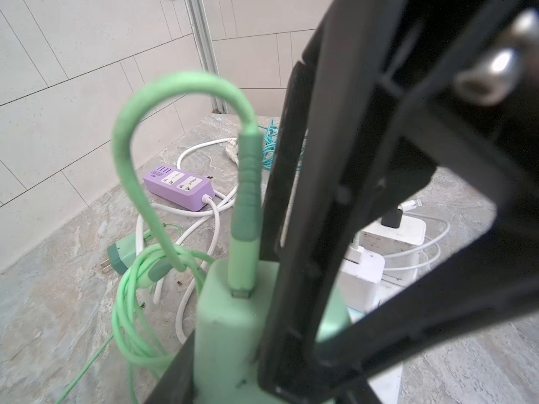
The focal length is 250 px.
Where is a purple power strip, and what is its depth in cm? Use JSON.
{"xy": [183, 187], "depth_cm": 41.2}
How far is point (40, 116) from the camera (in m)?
0.43
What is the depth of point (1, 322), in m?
0.33
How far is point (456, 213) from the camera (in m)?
0.33
